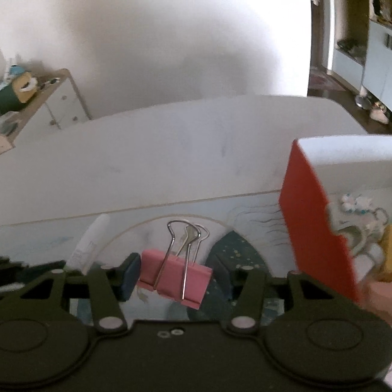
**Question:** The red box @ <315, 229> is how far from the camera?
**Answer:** approx. 18.8cm

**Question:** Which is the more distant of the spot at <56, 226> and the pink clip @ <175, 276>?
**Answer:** the spot at <56, 226>

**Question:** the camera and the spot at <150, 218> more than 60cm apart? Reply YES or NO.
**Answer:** NO

